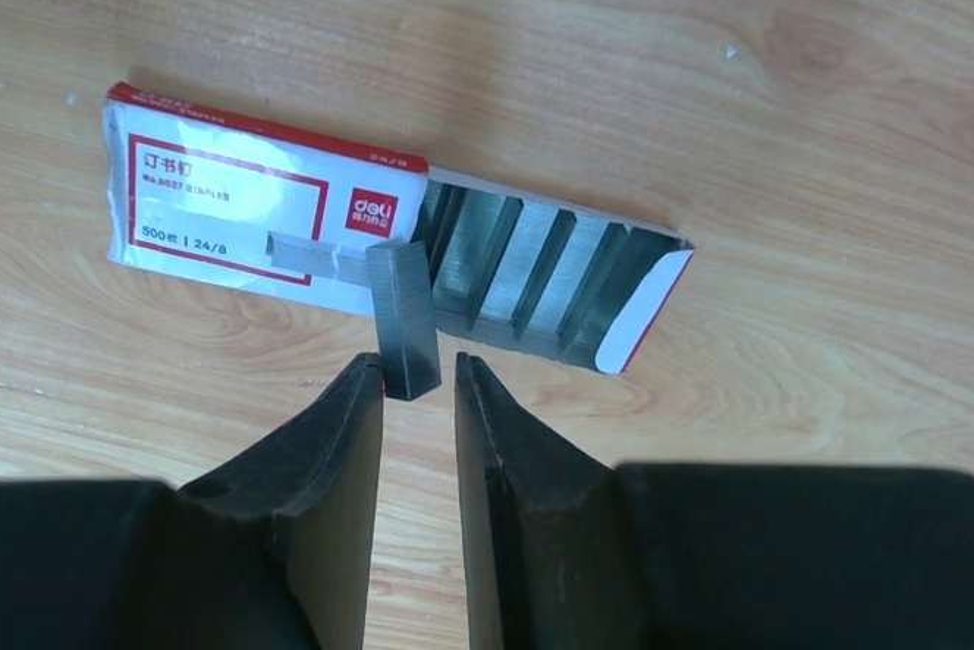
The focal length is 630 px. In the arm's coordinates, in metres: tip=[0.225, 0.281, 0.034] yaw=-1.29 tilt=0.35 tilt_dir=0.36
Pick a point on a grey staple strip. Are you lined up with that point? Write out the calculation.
Grey staple strip: at (395, 261)
Spot straight below the gripper: (392, 370)
Error right in the image ≈ 0.001 m
Error up in the image ≈ 0.026 m
Image right, in the arm's axes = (cos(yaw), sin(yaw)) = (cos(-1.29), sin(-1.29)) = (0.277, -0.961)
Image up, in the arm's axes = (-sin(yaw), cos(yaw)) = (0.961, 0.277)
Move = error right * image right + error up * image up = 0.001 * (0.277, -0.961) + 0.026 * (0.961, 0.277) = (0.025, 0.006) m
Target = tip + move = (0.225, 0.281) + (0.025, 0.006) = (0.250, 0.287) m
Distance to move = sqrt(0.025^2 + 0.006^2) = 0.026 m
Lined up (within 0.02 m)? 0.026 >= 0.02, so no
